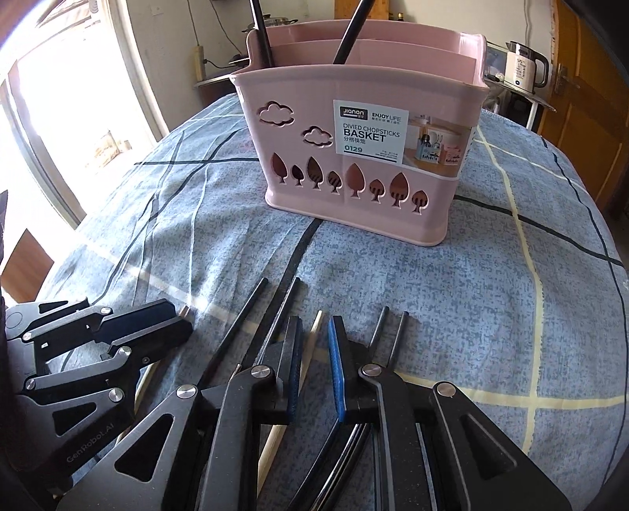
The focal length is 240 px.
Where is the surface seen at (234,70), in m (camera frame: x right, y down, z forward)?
(-0.417, -1.038, 0.933)

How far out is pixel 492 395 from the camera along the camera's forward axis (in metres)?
0.09

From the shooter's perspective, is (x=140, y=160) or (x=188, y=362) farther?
(x=140, y=160)

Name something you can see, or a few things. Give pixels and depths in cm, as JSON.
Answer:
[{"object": "blue-grey checked cloth", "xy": [491, 307], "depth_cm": 11.7}]

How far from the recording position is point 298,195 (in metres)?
0.17

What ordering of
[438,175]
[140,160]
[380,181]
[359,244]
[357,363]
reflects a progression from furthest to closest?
[140,160], [359,244], [380,181], [438,175], [357,363]

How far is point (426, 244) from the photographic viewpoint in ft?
0.49

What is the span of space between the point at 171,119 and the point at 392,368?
1.46m

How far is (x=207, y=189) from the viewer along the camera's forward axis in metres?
0.21

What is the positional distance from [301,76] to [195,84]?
56.33 inches

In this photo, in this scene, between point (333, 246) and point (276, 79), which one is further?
point (333, 246)

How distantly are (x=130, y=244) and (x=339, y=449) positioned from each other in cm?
23.8

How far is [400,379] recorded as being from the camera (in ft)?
0.24

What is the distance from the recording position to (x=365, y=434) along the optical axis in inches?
3.64

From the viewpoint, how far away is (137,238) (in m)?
0.19

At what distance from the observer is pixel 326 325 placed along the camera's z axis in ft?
0.42

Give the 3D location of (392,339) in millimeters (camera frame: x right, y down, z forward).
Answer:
(42, 39, 118)

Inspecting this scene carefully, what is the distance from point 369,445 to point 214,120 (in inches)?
18.80
